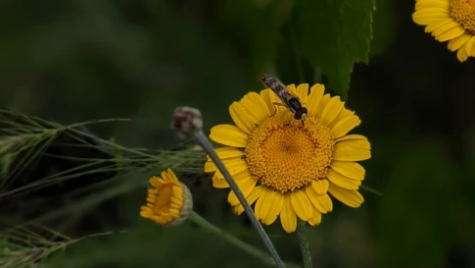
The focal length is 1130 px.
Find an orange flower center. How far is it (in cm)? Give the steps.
Pixel: (289, 151)
Opposite edges: (246, 158), (333, 144)
Span in the image = sqrt((333 - 246)**2 + (158 - 144)**2) = 88 px
Real span ~ 1.5 cm
Depth = focal length * real span / span in the image = 1130 * 1.5 / 88 = 19.3 cm
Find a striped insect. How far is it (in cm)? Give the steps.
Pixel: (285, 96)
Opposite edges: (263, 75), (305, 118)
Span in the image = sqrt((305 - 263)**2 + (118 - 75)**2) = 60 px
Real span ~ 1.0 cm
Depth = focal length * real span / span in the image = 1130 * 1.0 / 60 = 18.8 cm
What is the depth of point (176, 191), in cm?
19.1
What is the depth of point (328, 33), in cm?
21.4
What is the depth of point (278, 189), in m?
0.192
